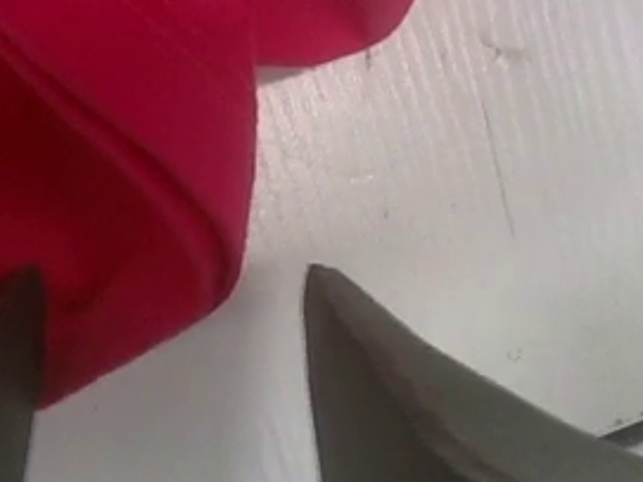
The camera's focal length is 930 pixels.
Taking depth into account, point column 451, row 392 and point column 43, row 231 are 7.5 cm apart.
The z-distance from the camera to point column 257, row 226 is 17.4 cm.
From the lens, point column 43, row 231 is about 14.4 cm away.
